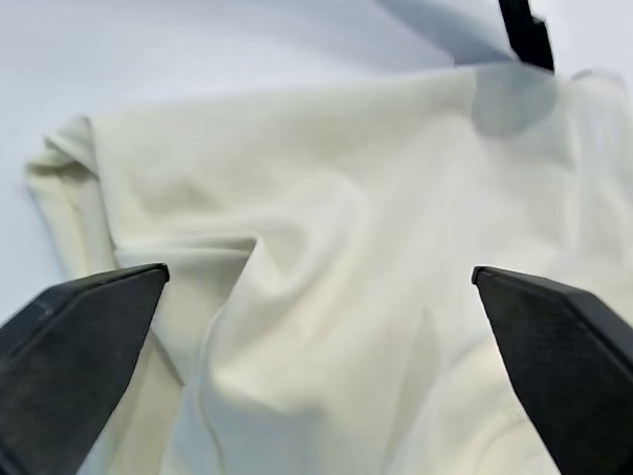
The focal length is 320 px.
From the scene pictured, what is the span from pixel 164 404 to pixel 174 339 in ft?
0.066

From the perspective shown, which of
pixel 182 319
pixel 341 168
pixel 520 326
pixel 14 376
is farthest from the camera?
pixel 341 168

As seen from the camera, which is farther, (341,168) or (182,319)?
(341,168)

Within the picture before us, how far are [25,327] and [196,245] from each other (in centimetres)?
5.3

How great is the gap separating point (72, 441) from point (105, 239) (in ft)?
0.205

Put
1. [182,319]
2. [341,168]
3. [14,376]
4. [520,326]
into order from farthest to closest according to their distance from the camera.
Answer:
[341,168] → [182,319] → [520,326] → [14,376]

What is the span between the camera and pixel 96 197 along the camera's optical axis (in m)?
0.105

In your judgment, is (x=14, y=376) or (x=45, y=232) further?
(x=45, y=232)

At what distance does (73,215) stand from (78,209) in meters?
0.012

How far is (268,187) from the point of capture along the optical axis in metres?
0.122

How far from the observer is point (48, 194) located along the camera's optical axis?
11.2 cm

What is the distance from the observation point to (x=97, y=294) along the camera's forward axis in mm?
71

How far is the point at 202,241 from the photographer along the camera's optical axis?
0.107 meters

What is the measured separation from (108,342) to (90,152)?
6.5 cm

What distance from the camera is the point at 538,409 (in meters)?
0.068

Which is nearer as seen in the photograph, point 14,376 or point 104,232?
point 14,376

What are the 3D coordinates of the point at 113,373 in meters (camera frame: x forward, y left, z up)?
(0.074, 0.047, -0.032)

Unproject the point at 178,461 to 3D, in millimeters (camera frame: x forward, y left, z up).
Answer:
(98, 44, -71)

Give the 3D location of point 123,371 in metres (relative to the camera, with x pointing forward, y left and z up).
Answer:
(0.077, 0.047, -0.033)

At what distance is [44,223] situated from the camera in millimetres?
108

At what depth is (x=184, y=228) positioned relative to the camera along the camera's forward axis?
0.109 metres

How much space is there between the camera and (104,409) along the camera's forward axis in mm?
70
